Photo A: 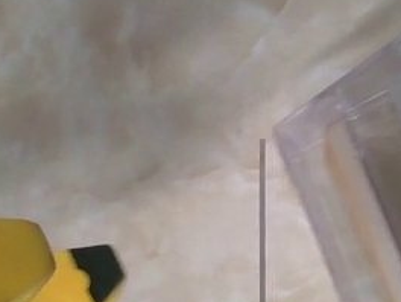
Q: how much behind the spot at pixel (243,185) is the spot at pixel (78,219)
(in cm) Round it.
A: About 8 cm
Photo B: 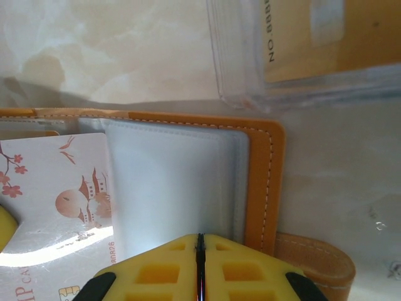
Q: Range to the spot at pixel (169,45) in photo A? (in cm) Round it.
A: About 34 cm
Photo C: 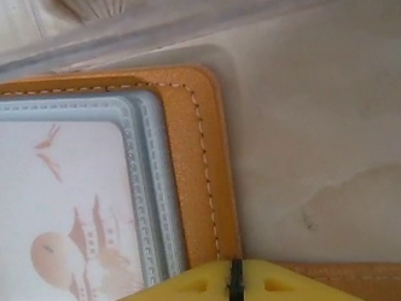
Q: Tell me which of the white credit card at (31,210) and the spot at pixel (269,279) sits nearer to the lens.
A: The spot at pixel (269,279)
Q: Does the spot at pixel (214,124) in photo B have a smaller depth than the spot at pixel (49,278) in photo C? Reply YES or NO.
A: YES
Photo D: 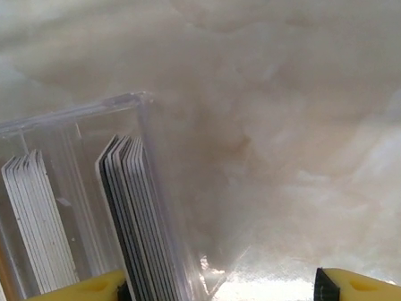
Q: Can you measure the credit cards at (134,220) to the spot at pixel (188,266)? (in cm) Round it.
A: About 10 cm
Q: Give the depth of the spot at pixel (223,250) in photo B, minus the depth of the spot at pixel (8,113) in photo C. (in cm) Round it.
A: -2 cm
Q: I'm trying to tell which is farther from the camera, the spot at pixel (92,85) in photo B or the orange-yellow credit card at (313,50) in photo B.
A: The spot at pixel (92,85) in photo B
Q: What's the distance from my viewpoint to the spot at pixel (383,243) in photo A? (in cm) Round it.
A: About 20 cm
